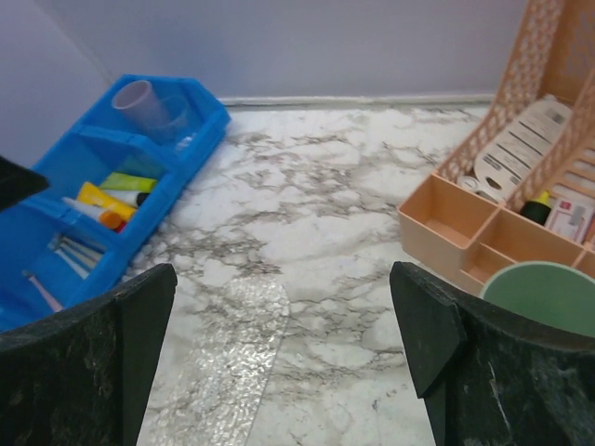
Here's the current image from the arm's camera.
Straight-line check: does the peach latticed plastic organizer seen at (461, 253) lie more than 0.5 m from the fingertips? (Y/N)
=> N
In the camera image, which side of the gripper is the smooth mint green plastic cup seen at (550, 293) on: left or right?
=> right
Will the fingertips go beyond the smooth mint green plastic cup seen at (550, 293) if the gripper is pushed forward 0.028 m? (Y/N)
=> N
